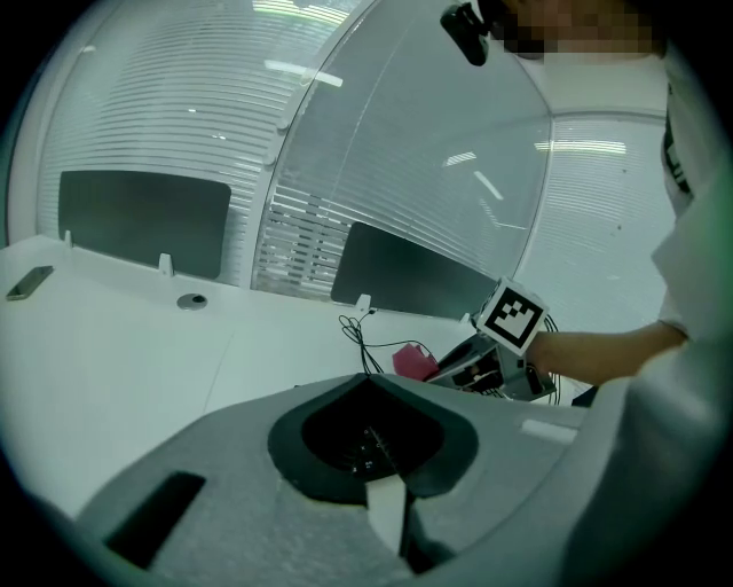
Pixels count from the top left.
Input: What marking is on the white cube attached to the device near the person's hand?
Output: A black and white square marker pattern
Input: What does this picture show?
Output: It shows a person's arm at a hand-held device over a white table, in a room with glass walls and blinds.
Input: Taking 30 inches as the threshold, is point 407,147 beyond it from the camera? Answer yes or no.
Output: No
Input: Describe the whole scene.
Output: A wide fisheye view shows a white table in a room with glass partitions and blinds, with two dark panels standing along the table's back edge. On the right, a person in light clothing reaches toward a hand-held device, near a pink object and some black cables. Part of a grey device with a dark opening fills the bottom of the view.
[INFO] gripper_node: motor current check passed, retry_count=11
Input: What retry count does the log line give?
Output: The log line gives a retry count of 11.
